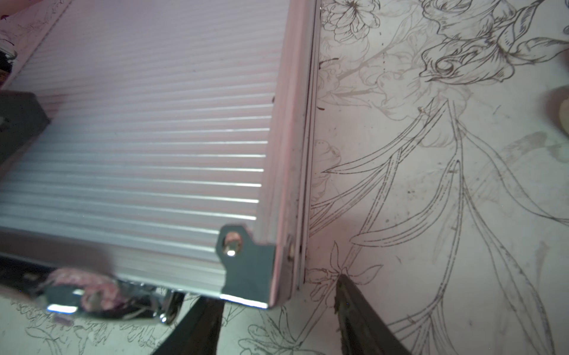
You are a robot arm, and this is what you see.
When point (464, 216) and point (265, 264) are compared by distance to the camera, the closer is point (265, 264).
From where the picture was taken, point (183, 19) is about 12 centimeters away.
The real-world distance between point (429, 312) and point (209, 142) is approximately 14 centimeters.
The segment joining point (117, 41) and point (464, 216) has a length of 24 centimeters.
Subtracting the depth of point (429, 312) from that of point (117, 41) gives 3 centimeters.
The depth of point (369, 135) is 14 centimeters.
In this image, the depth of point (209, 142) is roughly 8 centimeters.
